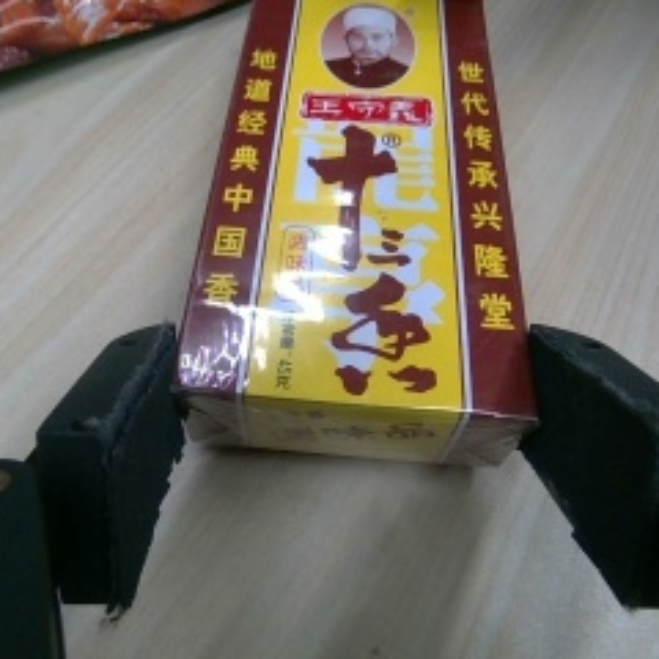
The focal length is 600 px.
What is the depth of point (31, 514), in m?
0.060
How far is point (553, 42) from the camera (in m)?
0.180
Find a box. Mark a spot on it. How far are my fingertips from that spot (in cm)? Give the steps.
Where the fingertips would meet: pixel (350, 369), depth ~ 11.4 cm
Box: pixel (352, 355), depth ~ 8.5 cm
Ahead = object depth - fingertip depth = 8.5 - 11.4 = -2.9 cm
Right of the fingertips ~ -0.2 cm
Down from the fingertips ~ -0.4 cm
Total distance = sqrt(ahead**2 + right**2 + down**2) = sqrt((-2.9)**2 + (-0.2)**2 + (-0.4)**2) = 2.9 cm
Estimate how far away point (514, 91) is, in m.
0.169
